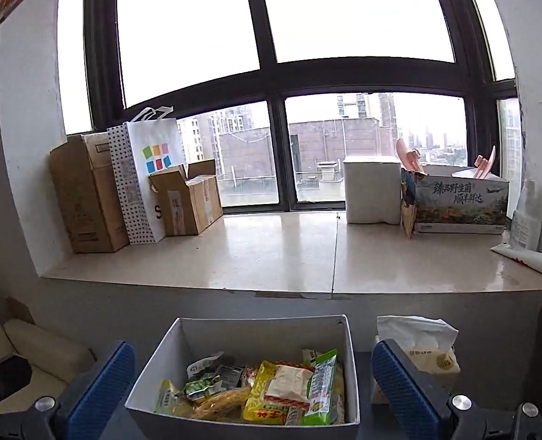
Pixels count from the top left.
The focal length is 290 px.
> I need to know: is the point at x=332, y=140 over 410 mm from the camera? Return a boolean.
True
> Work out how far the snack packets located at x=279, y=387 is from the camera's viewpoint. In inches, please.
12.6 in.
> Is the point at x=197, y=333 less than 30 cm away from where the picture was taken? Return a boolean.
False
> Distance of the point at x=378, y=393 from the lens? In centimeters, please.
Its depth is about 35.0 cm.
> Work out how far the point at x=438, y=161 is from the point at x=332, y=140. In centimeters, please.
Estimated: 39.0 cm.
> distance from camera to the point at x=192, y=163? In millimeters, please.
Estimated at 1061 mm.
